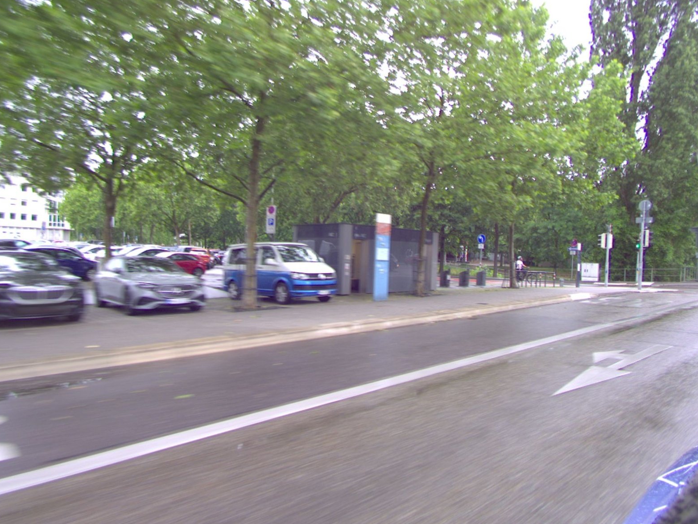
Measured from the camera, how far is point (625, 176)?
3387 centimetres

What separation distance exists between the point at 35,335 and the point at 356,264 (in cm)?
1352

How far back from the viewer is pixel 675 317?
12.9m

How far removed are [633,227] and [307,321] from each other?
33.6 meters

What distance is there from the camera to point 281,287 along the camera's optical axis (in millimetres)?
13474

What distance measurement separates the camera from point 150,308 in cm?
1000

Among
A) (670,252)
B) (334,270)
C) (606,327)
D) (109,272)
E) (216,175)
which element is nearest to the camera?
(606,327)

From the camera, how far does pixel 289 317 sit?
9.95 meters

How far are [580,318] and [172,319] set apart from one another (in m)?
9.97

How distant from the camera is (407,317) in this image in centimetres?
1074

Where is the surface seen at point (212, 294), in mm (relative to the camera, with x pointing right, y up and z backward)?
(-5405, -1248, -17238)

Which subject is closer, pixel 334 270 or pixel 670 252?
pixel 334 270

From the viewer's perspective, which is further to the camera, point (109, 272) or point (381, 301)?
point (381, 301)

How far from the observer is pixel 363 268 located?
17.6 meters

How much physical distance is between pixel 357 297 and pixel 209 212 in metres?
46.6

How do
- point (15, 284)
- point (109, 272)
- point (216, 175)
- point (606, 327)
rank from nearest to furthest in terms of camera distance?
1. point (15, 284)
2. point (606, 327)
3. point (109, 272)
4. point (216, 175)

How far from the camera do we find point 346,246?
16509 mm

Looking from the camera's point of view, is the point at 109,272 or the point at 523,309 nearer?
the point at 109,272

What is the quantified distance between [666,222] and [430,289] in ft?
78.8

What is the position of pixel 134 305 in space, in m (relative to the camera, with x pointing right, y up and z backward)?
(-4.99, -0.99, -9.96)

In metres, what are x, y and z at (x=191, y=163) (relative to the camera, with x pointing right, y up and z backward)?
(-8.13, 4.86, -22.20)

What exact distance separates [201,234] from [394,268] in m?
60.0

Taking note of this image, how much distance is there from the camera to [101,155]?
59.5ft
